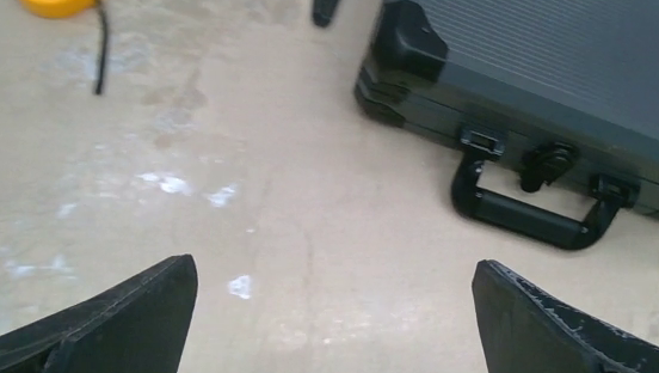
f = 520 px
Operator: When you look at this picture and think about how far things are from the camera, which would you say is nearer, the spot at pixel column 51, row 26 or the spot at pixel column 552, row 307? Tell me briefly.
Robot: I'd say the spot at pixel column 552, row 307.
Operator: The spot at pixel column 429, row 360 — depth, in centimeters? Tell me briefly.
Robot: Around 38 cm.
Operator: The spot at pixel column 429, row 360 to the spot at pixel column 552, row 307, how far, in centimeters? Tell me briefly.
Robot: roughly 30 cm
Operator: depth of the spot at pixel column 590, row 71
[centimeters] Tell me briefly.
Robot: Somewhere near 37 cm.
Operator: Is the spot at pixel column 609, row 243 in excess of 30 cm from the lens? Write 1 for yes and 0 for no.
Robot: 1
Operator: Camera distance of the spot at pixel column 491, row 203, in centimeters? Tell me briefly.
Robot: I'd say 41 cm.
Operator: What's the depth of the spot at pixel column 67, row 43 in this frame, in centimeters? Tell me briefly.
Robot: Close to 41 cm.
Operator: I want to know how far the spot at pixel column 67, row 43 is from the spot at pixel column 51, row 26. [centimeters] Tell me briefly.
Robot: That's roughly 2 cm.
